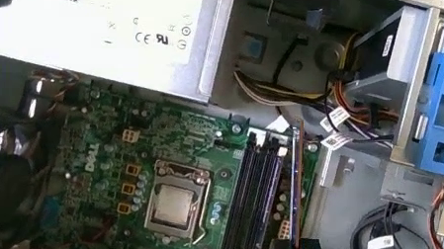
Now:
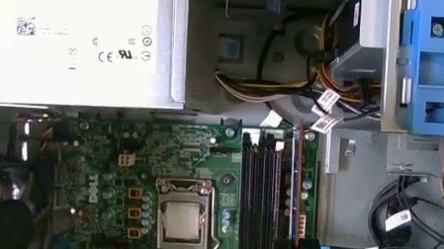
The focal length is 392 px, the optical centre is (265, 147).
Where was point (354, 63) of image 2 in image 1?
[372, 89]
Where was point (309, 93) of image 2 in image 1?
[322, 107]
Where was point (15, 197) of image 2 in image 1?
[16, 152]
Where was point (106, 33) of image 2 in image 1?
[147, 15]
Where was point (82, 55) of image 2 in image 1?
[120, 32]
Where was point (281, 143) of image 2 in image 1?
[284, 149]
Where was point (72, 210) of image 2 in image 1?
[67, 175]
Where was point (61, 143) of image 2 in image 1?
[70, 108]
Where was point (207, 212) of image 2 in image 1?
[199, 202]
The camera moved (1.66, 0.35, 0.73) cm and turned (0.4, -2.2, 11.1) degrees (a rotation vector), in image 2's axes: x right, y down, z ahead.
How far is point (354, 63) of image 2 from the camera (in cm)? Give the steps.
Match in image 1: (372, 89)
Lens distortion: small
Corrected for the turn = (372, 89) rotated by (-0.4, 2.2, -11.1) degrees = (375, 70)
Parallax in x = 375 - 354 = 21 px
Pixels from centre = 375 - 265 = 110 px
Depth = (focal length * move right - pixels from centre * move ahead) / parallax = (392 * 1.66 - 110 * 0.73) / 21 = (650.72 - 80.3) / 21 = 570.42 / 21 = 27.2 cm
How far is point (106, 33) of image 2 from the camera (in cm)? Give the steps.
Match in image 1: (147, 15)
Lens distortion: small
Corrected for the turn = (147, 15) rotated by (-0.4, 2.2, -11.1) degrees = (141, 43)
Parallax in x = 141 - 106 = 35 px
Pixels from centre = 141 - 265 = -124 px
Depth = (focal length * move right - pixels from centre * move ahead) / parallax = (392 * 1.66 - (-124) * 0.73) / 35 = (650.72 - (-90.52)) / 35 = 741.24 / 35 = 21.2 cm
